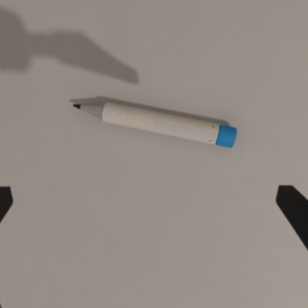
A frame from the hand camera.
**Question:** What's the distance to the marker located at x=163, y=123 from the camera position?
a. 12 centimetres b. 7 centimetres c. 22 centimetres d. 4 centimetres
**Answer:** c.

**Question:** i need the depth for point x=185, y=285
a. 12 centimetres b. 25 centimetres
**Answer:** b.

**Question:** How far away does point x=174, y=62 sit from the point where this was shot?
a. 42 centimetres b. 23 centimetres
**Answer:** b.

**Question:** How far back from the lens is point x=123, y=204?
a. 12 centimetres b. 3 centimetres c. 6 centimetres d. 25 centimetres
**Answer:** d.

